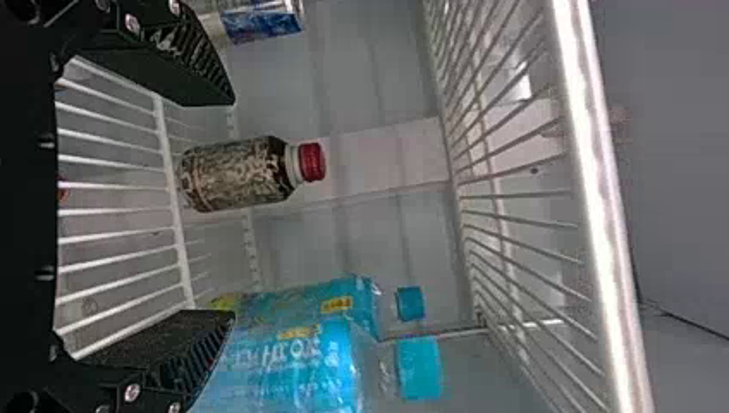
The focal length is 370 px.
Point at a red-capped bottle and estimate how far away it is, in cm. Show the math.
Position in the image: (239, 174)
Edges: (180, 182), (323, 161)
Size in pixels = √((323 − 180)² + (182 − 161)²) = 145 px
Physical size ≈ 13.0 cm
Depth = focal length × physical size / size in pixels = 370 × 13.0 / 145 = 33.2 cm
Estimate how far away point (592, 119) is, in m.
0.15
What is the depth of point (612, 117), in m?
0.42
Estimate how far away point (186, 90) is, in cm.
15.7
